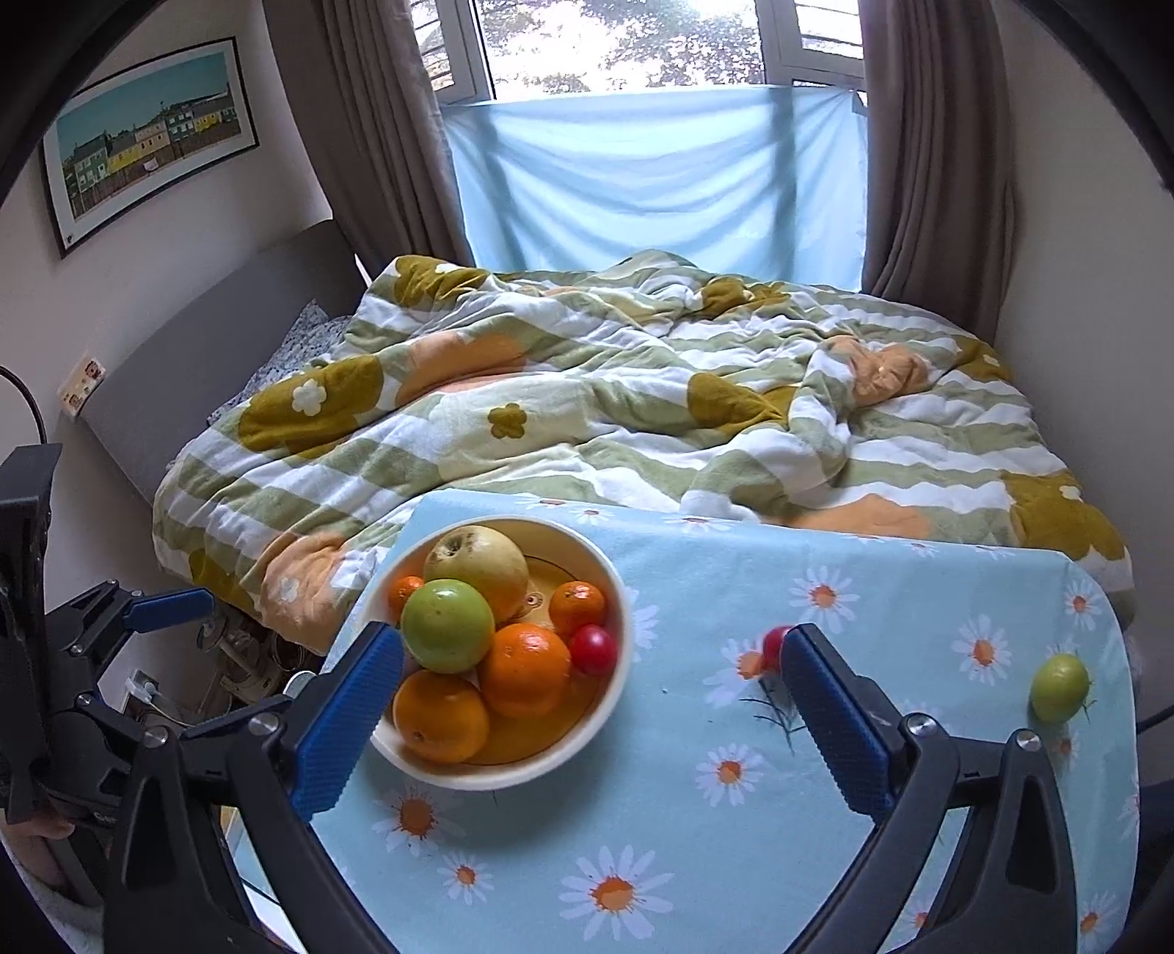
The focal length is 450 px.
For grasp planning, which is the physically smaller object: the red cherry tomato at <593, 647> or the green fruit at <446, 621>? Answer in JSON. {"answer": "red cherry tomato"}
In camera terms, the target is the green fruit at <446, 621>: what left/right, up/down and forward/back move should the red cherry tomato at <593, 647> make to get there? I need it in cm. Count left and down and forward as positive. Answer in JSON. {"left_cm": 8, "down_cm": -2, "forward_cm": -3}
